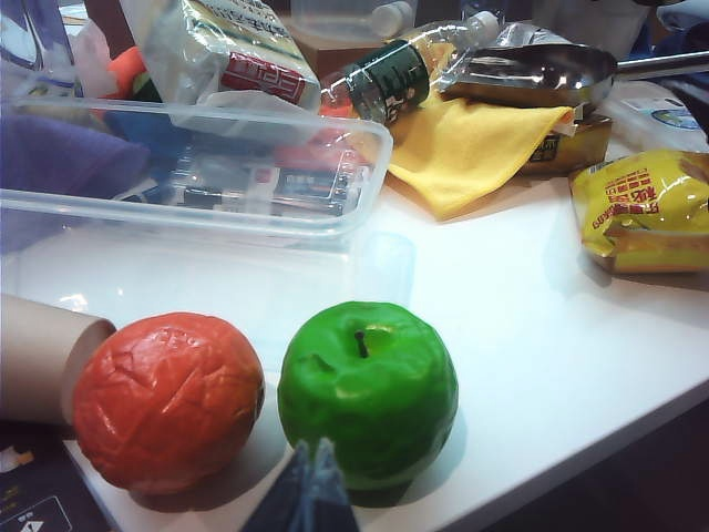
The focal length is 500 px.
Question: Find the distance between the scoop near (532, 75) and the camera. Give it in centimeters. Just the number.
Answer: 50.9

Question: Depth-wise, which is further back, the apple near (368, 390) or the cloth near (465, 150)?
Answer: cloth

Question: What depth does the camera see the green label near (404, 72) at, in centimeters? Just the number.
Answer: 45.7

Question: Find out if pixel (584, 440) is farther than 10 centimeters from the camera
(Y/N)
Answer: Y

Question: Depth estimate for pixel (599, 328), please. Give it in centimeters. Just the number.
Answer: 32.1

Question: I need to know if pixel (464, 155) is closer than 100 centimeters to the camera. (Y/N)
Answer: Y

